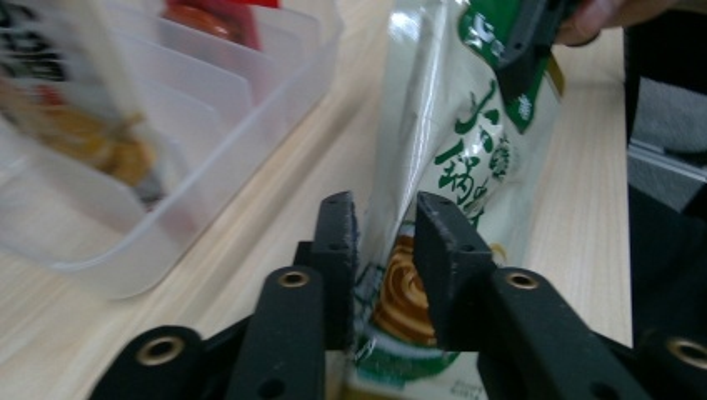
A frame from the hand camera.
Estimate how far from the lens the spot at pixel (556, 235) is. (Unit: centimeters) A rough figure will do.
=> ~22 centimeters
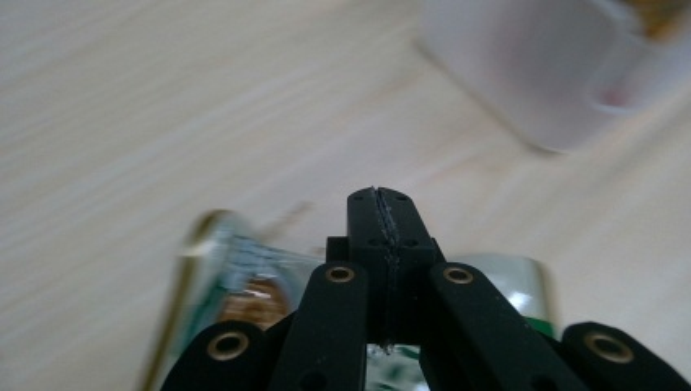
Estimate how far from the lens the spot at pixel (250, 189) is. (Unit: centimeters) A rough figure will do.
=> ~20 centimeters
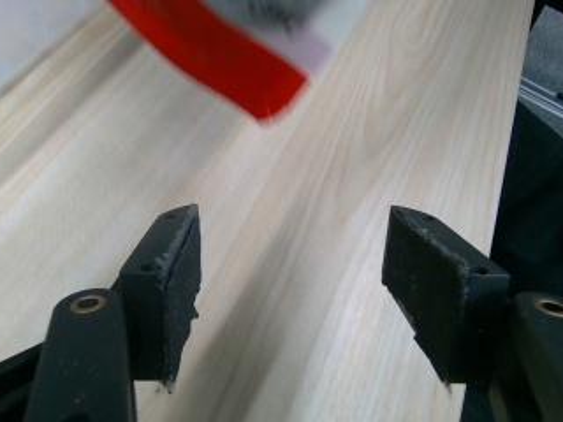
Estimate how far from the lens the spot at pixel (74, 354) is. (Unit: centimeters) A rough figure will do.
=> ~5 centimeters
